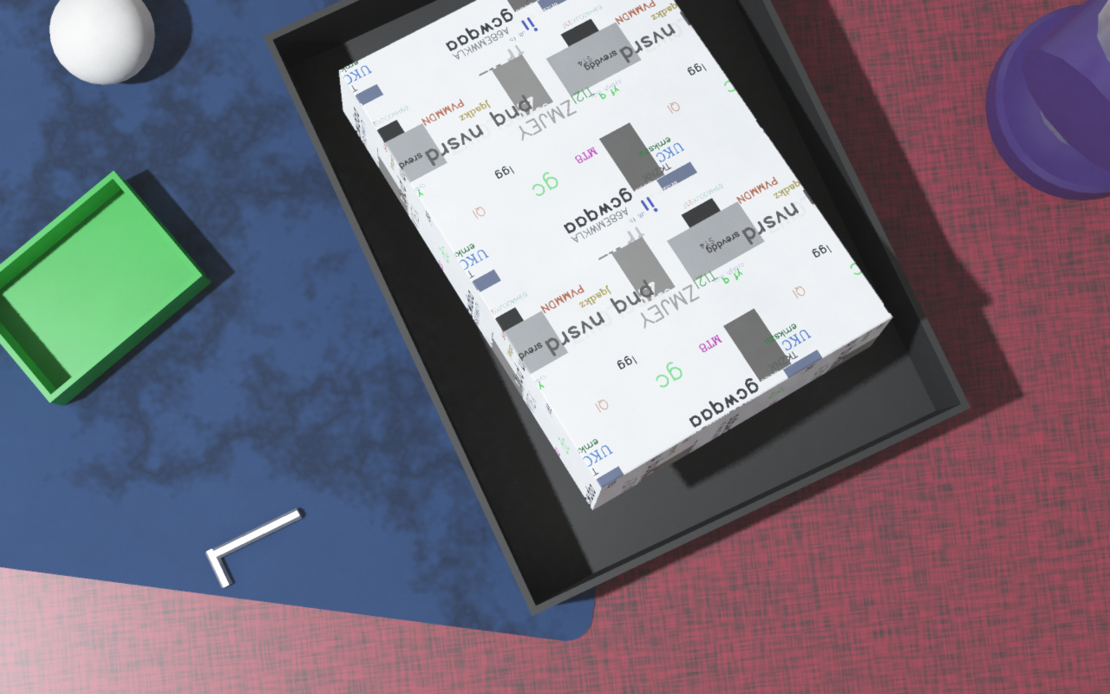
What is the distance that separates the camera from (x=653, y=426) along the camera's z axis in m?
1.021

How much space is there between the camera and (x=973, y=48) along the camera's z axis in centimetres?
120.2

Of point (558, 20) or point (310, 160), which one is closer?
point (558, 20)

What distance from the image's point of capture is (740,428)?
117.4 centimetres

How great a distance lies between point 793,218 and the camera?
3.499 feet

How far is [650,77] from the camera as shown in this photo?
3.573 ft

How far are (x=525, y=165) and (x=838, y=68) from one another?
0.261 metres

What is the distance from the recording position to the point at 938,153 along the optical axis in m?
1.196

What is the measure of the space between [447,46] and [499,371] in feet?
0.725

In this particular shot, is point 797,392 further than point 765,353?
Yes

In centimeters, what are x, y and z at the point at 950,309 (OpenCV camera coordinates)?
(26.3, -2.5, 118.6)

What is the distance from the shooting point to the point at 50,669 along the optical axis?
3.812 ft

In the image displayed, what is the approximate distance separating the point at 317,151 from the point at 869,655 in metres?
0.482

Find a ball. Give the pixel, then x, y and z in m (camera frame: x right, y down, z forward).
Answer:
[102, 38], at (-0.288, -0.196, 1.135)

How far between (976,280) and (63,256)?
60.7 centimetres

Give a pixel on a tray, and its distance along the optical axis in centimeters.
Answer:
(91,289), 118.1 centimeters

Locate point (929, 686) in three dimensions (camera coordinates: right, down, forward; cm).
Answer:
(24.4, 22.2, 116.3)

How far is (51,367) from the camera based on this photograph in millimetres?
1176
